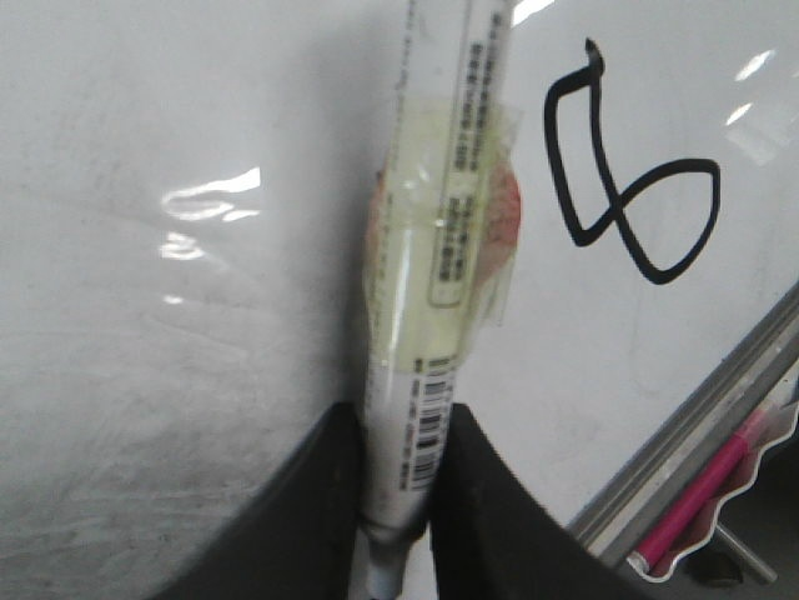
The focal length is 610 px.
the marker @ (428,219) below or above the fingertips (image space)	Above.
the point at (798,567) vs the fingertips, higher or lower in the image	Lower.
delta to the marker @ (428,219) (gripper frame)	Right by 4 mm, up by 49 mm and back by 13 mm.
